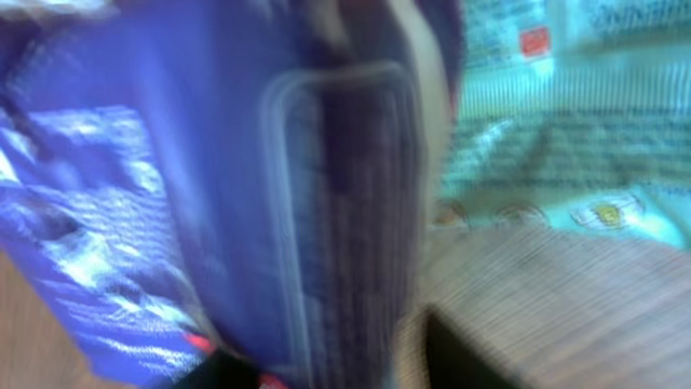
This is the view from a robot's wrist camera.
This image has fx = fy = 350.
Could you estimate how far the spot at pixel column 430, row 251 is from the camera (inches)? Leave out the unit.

5

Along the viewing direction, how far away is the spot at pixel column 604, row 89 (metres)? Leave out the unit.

0.10

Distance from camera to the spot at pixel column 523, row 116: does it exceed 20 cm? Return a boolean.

false

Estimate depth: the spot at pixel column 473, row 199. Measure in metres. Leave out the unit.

0.12

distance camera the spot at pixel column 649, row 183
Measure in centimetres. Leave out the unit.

11

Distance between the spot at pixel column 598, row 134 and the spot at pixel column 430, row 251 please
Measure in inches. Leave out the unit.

3

